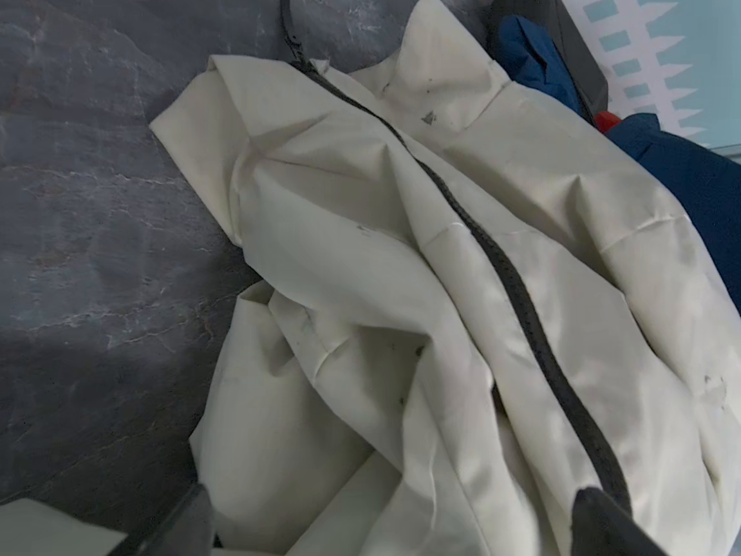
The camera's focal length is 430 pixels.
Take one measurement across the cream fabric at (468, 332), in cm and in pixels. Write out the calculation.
Actual size ≈ 25.9 cm
Opposite edges: (221, 355), (734, 308)
Size in pixels = √((734 − 221)² + (355 − 308)²) = 515 px
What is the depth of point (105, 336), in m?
0.197
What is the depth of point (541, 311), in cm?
16.5
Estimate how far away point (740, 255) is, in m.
0.388
